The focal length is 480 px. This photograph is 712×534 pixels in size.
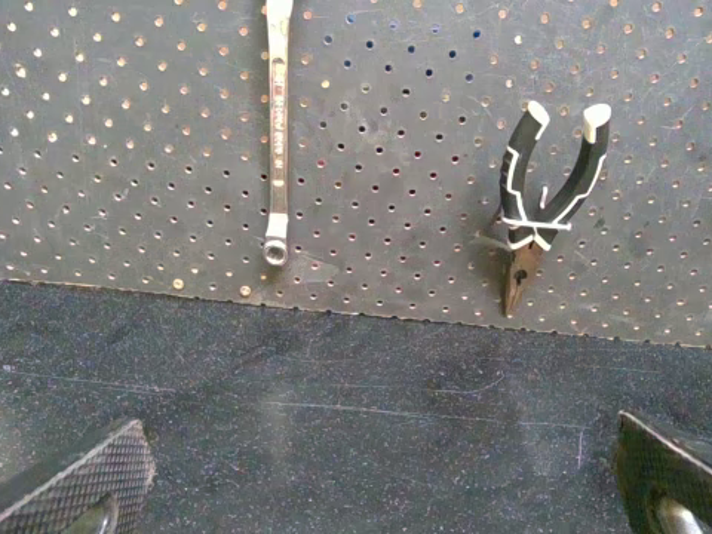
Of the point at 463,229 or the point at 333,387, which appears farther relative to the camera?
the point at 463,229

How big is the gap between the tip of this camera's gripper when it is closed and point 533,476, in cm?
21.0

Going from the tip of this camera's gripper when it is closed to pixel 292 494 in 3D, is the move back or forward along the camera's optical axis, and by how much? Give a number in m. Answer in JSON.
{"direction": "forward", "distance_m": 0.149}

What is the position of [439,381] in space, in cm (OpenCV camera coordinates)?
(5.7, 7.8, 32.3)

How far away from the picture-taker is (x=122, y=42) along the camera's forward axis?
0.300m

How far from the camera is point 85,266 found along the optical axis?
14.66 inches

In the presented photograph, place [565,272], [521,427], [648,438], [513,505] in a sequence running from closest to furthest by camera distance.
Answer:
[648,438] → [513,505] → [521,427] → [565,272]

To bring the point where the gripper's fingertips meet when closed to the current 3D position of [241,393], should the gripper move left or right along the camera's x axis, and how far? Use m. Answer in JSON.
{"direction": "left", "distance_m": 0.075}

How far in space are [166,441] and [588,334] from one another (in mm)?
315

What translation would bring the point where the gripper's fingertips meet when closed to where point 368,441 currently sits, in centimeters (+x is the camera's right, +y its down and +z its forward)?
(0.4, 6.5, 18.1)

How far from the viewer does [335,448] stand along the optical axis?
0.892ft

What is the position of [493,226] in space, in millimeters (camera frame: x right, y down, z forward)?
(99, -29, 343)

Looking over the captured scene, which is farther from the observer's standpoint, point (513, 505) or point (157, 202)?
point (157, 202)

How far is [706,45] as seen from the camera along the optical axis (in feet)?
0.938

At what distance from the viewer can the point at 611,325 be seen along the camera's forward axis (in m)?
0.375

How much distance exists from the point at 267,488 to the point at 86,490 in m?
0.180

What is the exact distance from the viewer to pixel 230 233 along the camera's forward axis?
355 mm

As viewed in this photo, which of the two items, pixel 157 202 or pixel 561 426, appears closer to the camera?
pixel 561 426

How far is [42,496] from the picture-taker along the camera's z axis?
75 millimetres

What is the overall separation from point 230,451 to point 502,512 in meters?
0.148

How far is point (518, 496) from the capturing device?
254mm

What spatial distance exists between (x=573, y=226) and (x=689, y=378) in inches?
5.70

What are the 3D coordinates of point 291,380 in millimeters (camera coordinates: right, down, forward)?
(-42, 74, 314)

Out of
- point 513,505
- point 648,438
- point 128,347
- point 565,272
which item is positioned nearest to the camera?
point 648,438

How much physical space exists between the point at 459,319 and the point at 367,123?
6.58 inches

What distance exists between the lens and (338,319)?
373mm

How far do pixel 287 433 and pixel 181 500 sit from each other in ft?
0.210
